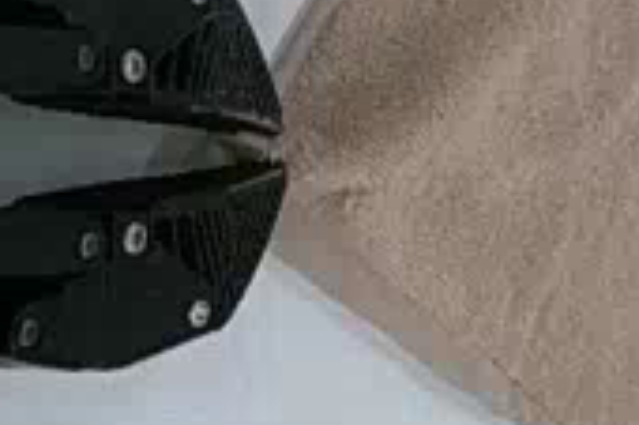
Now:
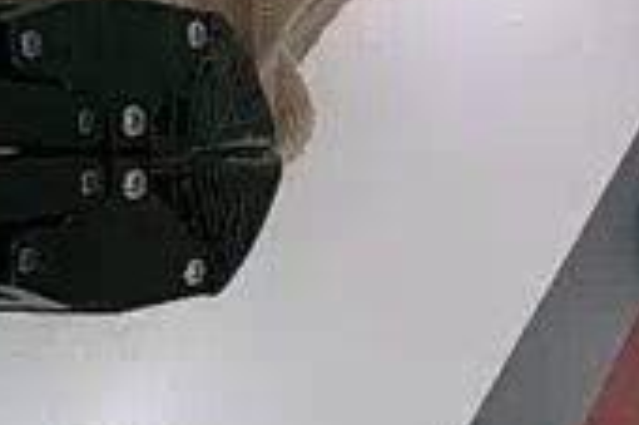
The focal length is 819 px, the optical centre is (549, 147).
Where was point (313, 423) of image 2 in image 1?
out of view
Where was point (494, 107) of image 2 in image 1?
out of view
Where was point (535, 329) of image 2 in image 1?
out of view
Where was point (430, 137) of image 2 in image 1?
out of view
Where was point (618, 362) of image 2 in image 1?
out of view
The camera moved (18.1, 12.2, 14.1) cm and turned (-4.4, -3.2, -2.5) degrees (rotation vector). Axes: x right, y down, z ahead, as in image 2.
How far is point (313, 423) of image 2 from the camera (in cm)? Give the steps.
Same point in image 1: out of view, so can't triangulate
Estimated depth ≈ 32.0 cm
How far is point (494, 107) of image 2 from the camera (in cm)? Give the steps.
Same point in image 1: out of view, so can't triangulate
Estimated depth ≈ 37.0 cm
